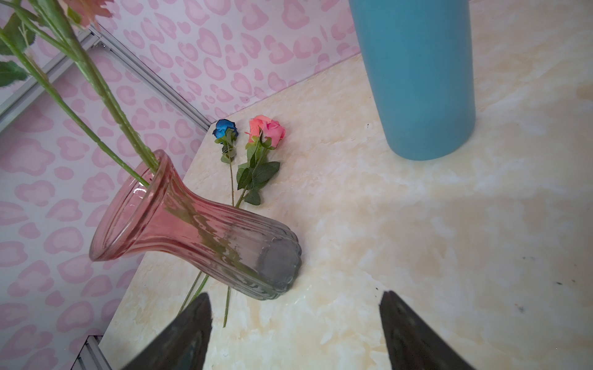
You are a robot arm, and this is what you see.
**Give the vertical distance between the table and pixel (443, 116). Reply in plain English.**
It's 6 cm up.

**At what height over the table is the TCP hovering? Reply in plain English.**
The tips are 17 cm up.

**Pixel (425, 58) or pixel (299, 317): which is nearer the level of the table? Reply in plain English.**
Pixel (299, 317) is lower.

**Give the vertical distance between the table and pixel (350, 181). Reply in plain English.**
Its height is 0 cm.

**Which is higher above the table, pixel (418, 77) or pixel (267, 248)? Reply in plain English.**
Pixel (418, 77) is higher.

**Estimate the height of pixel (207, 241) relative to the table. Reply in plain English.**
It's 14 cm up.

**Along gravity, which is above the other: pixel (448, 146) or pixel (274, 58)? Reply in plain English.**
Pixel (274, 58) is higher.

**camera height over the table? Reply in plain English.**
The camera is at 26 cm.

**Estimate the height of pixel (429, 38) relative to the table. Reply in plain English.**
It's 15 cm up.

